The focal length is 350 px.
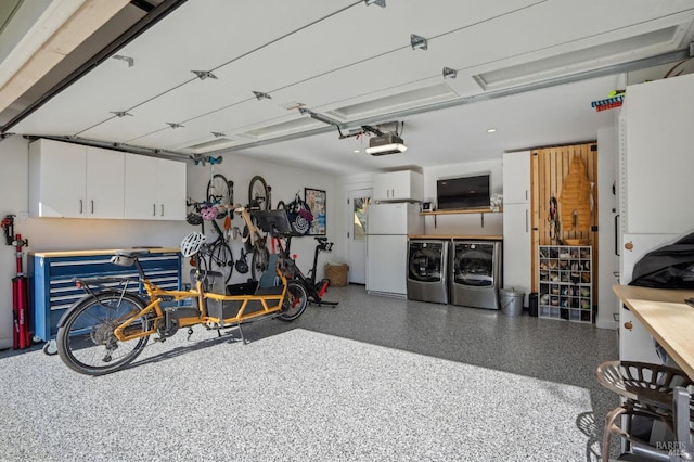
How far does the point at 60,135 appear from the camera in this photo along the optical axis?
3848mm

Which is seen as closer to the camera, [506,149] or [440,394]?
[440,394]

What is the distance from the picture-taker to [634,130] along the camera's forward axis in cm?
202

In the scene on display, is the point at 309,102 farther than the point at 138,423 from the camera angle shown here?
Yes

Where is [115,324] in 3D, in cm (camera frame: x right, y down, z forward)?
(-202, 82, 308)

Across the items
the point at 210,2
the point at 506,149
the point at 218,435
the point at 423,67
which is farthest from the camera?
the point at 506,149

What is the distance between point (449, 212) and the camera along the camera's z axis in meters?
6.41

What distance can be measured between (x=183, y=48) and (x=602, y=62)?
273 cm

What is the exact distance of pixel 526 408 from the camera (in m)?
2.34

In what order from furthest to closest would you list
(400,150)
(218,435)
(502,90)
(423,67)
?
1. (400,150)
2. (502,90)
3. (423,67)
4. (218,435)

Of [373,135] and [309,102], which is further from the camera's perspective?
[373,135]

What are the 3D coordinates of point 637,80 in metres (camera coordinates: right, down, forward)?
(2.11, -1.09, 2.57)

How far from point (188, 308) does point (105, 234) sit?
1810mm

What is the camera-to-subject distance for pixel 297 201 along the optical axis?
19.8 ft

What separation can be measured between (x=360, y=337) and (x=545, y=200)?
11.3ft

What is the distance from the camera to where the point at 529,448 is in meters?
1.91

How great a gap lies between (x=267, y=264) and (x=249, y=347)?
2332 mm

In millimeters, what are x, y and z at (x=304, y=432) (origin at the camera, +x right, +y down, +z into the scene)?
(-252, 1182, 2080)

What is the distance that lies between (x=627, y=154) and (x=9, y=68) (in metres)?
3.67

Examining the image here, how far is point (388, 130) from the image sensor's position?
14.0 ft

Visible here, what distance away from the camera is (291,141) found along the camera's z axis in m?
4.79

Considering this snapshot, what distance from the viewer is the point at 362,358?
3277mm

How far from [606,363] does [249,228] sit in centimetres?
440
